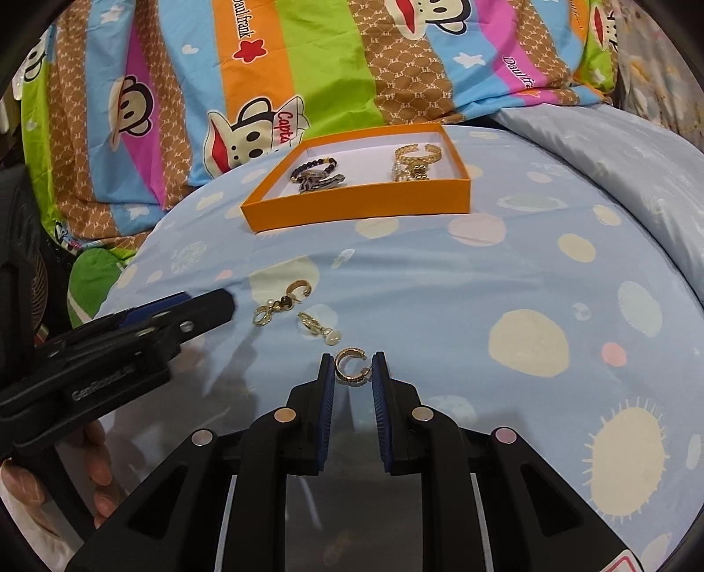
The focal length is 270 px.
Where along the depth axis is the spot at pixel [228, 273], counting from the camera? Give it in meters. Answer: 0.220 m
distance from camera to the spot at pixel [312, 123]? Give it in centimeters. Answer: 42.9 cm
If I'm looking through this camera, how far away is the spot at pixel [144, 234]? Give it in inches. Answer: 18.5 in
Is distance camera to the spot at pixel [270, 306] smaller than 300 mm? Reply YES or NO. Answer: YES
